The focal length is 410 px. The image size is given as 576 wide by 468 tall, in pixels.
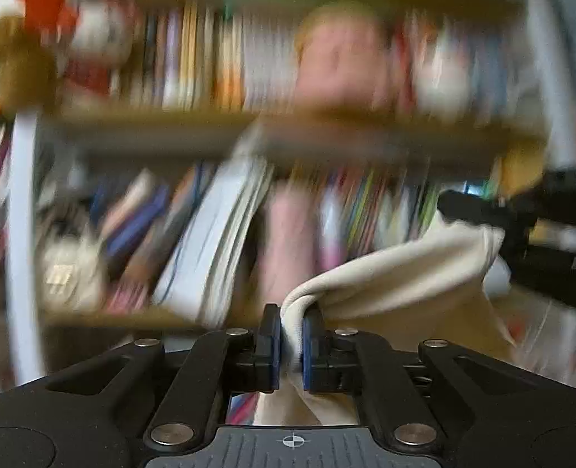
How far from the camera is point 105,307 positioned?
0.526m

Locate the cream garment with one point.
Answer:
(405, 280)

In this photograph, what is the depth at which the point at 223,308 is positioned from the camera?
1.738ft

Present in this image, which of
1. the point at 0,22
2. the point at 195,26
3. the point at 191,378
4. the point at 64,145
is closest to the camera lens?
the point at 191,378

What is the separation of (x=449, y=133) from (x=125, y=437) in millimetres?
659

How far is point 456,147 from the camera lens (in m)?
0.657

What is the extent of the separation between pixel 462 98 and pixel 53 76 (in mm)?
641

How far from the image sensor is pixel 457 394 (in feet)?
0.231

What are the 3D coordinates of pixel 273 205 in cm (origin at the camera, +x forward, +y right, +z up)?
(57.8, -2.0, 4.0)

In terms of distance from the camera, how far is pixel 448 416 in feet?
0.232

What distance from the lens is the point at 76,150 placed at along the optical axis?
0.565 m

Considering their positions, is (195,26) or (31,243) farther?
(195,26)

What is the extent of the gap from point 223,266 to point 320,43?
36.4 centimetres

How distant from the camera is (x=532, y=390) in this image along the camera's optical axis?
67 millimetres

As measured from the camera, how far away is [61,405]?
6.3 cm

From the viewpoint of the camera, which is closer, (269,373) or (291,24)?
(269,373)

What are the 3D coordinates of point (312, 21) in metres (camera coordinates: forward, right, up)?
(0.610, 0.039, 0.343)

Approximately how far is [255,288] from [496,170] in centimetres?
46.7

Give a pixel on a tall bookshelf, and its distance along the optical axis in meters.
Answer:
(294, 130), 0.592 meters
